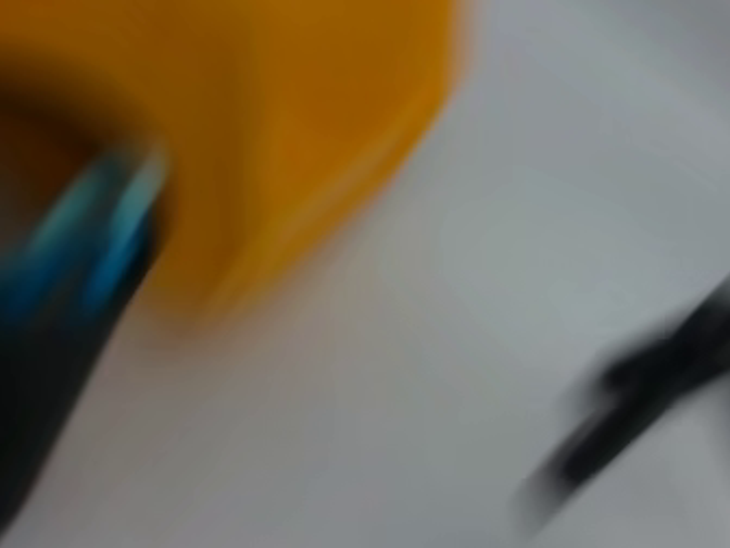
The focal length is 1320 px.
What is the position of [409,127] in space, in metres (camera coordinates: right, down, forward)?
(0.017, -0.056, 0.507)

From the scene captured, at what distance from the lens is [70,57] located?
1.352 feet

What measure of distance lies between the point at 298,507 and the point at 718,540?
18.1 cm

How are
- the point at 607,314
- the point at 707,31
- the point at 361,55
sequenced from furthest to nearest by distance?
the point at 707,31
the point at 607,314
the point at 361,55

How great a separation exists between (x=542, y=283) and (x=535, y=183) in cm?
7.1

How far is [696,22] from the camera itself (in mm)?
777

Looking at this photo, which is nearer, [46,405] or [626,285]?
[46,405]

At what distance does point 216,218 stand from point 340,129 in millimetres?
122

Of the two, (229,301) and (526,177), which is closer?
(229,301)

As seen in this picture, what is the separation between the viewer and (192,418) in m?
0.442

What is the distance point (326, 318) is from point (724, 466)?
0.586 ft

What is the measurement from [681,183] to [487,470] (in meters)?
0.270

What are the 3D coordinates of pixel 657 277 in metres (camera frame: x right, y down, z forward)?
(0.135, 0.001, 0.636)

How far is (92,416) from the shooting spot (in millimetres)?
423

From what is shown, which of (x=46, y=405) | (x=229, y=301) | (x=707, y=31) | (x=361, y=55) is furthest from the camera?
(x=707, y=31)

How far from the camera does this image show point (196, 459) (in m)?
0.432

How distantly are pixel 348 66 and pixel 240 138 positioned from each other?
0.130 meters

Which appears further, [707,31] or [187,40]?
[707,31]

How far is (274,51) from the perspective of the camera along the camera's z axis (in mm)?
519

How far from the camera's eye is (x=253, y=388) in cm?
46.5

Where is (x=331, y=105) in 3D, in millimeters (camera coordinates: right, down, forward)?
(-13, -66, 517)

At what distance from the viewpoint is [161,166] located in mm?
409

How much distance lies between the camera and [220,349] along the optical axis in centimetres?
47.1
